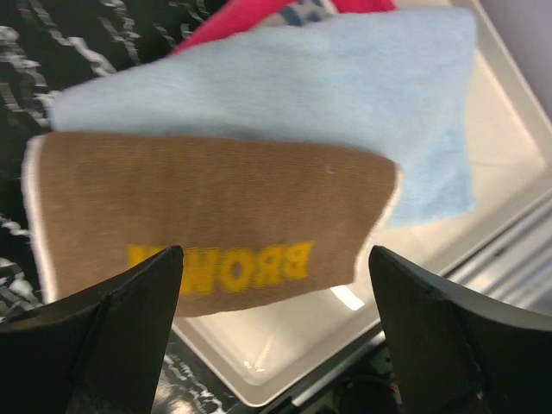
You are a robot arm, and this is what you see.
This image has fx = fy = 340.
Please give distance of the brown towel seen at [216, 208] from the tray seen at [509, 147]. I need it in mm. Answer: That's roughly 281 millimeters.
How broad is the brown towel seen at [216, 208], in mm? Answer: About 132 millimeters across.
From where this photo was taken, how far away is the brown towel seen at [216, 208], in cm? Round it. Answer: Maybe 23 centimeters.
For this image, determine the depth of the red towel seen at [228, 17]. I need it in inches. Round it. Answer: 10 inches, roughly.
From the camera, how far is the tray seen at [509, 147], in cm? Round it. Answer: Around 32 centimeters.
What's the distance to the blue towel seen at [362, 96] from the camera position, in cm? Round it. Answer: Looks like 25 centimeters.
